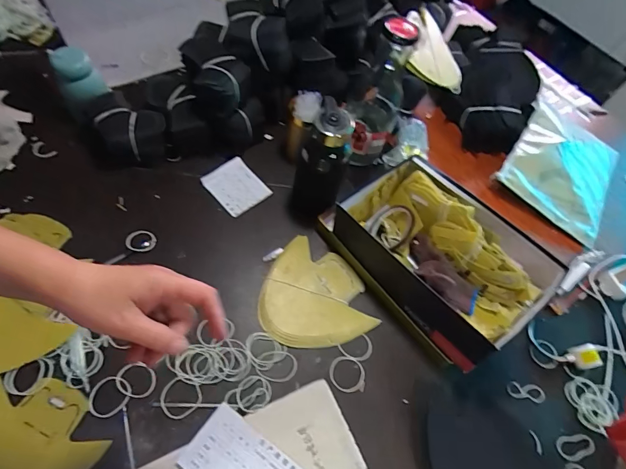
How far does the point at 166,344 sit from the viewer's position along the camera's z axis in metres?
0.337

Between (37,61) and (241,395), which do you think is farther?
(37,61)

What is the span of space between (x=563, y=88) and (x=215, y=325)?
1.144 m

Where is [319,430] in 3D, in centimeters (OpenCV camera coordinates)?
(1.0, 29.0, 58.5)

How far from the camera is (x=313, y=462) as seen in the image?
56.2cm

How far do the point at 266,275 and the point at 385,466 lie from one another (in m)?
0.346

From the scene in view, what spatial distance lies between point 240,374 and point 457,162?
0.640m

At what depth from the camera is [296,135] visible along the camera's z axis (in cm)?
78.5

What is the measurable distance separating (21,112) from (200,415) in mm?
683

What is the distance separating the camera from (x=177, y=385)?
1.940ft

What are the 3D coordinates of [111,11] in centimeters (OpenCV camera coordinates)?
(-52.6, -58.1, 103.4)

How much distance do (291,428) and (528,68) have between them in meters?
1.029

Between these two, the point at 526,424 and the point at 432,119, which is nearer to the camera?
the point at 526,424

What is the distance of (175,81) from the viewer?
78.0 centimetres

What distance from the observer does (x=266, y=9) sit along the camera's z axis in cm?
72.4

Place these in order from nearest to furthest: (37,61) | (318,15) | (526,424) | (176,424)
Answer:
1. (176,424)
2. (526,424)
3. (318,15)
4. (37,61)

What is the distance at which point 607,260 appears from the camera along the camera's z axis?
78.8cm

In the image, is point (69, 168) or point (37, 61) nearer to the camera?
point (69, 168)

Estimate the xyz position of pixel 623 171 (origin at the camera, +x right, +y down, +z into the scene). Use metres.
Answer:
(0.724, -0.147, 0.926)

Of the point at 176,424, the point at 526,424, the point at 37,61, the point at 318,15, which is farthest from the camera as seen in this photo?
the point at 37,61

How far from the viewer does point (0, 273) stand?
1.071 feet

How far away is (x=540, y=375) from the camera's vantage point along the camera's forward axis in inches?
26.78

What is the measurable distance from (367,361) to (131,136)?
1.861 feet
